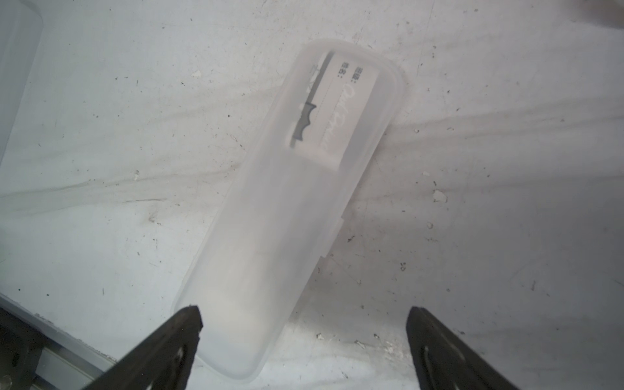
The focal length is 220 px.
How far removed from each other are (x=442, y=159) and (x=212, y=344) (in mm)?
197

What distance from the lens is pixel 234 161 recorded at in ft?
0.547

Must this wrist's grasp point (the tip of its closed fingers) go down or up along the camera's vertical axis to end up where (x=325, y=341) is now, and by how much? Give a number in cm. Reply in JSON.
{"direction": "down", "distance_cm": 3.9}

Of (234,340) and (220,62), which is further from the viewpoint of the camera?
(220,62)

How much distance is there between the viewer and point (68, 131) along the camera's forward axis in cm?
20.0

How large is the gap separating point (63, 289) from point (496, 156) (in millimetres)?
340

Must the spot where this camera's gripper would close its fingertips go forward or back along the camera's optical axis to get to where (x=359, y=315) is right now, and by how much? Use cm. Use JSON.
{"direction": "forward", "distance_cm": 4.6}

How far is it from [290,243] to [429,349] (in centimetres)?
9.4

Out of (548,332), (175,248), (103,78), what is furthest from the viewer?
(103,78)

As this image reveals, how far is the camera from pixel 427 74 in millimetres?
147

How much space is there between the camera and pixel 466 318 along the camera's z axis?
130 mm

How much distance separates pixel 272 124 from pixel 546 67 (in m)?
0.178

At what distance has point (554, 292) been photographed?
124 millimetres

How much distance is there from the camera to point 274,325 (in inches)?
5.91

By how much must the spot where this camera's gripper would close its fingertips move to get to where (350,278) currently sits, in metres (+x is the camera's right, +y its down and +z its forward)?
(0.029, 0.000, 0.049)

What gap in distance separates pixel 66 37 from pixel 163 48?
11.6 cm

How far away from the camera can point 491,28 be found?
14.3cm

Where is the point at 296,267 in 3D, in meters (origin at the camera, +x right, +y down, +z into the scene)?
(-0.006, 0.047, 0.151)

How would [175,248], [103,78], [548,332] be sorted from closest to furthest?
[548,332], [175,248], [103,78]

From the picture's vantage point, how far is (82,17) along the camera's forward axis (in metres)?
0.213

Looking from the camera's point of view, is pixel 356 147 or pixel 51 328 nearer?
pixel 356 147

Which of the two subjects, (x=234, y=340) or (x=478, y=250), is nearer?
(x=478, y=250)

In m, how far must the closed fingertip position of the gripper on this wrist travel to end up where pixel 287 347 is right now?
0.070

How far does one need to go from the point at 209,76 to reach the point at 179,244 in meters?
0.128

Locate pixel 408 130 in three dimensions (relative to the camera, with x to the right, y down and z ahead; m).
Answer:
(0.069, -0.040, 0.146)

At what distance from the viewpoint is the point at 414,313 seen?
0.096 metres

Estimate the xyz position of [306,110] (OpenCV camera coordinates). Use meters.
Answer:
(0.001, -0.057, 0.159)
